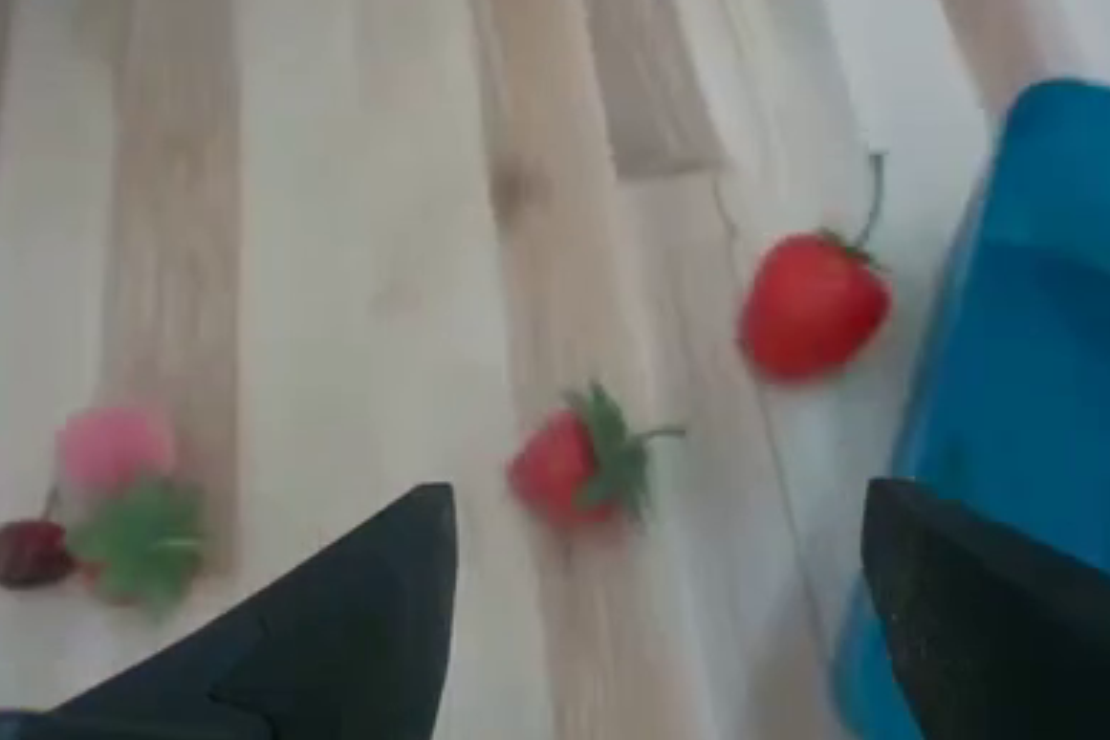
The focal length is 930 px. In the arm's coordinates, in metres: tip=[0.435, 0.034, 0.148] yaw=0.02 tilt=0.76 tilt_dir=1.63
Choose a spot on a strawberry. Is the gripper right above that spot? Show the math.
Strawberry: at (583, 466)
Spot straight below the gripper: (633, 654)
Offset right in the image ≈ -0.013 m
Offset up in the image ≈ 0.047 m
Image right, in the arm's axes = (cos(yaw), sin(yaw)) = (cos(0.02), sin(0.02)) = (1.000, 0.020)
Image up, in the arm's axes = (-sin(yaw), cos(yaw)) = (-0.020, 1.000)
Move = offset right · image right + offset up · image up = -0.013 · (1.000, 0.020) + 0.047 · (-0.020, 1.000) = (-0.014, 0.047) m
Goal = tip + move = (0.435, 0.034) + (-0.014, 0.047) = (0.421, 0.081) m
Length of the move = √((-0.014)² + 0.047²) = 0.049 m
Lined up (within 0.02 m)? 0.049 ≥ 0.02, so no
